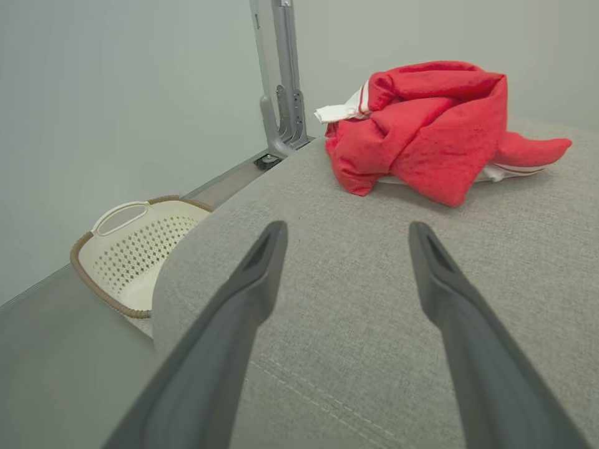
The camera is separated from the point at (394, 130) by 9.5 inches.
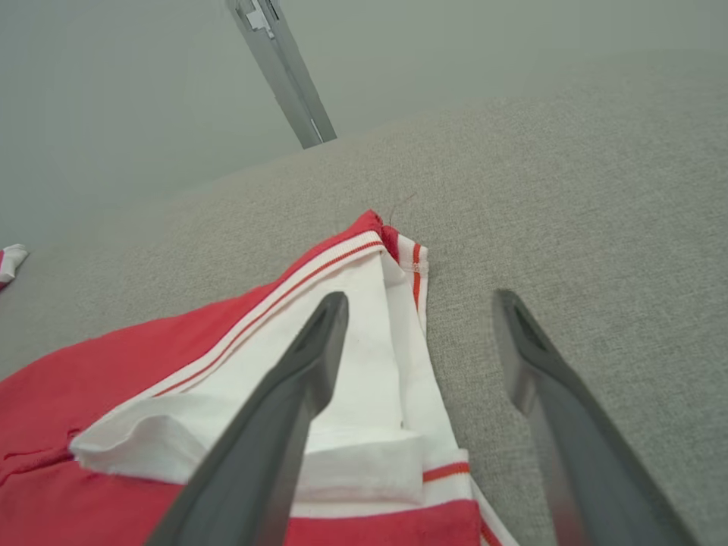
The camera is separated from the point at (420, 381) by 6.5 inches.
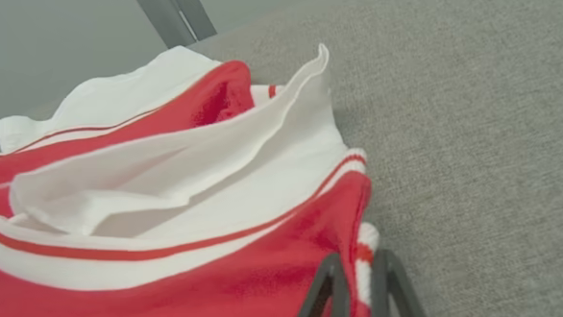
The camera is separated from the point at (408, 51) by 9.3 inches.
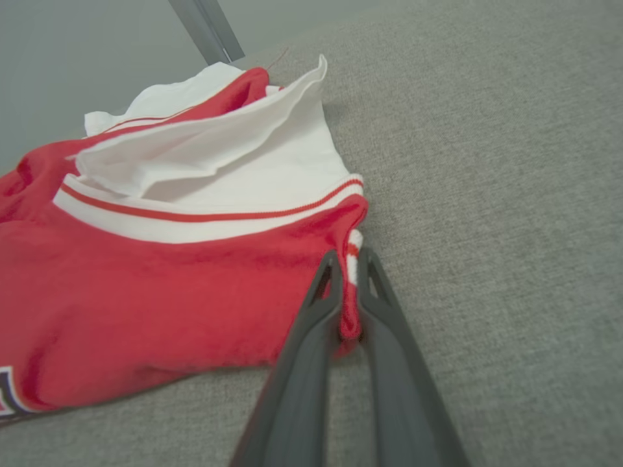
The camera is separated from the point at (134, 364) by 4.9 inches.
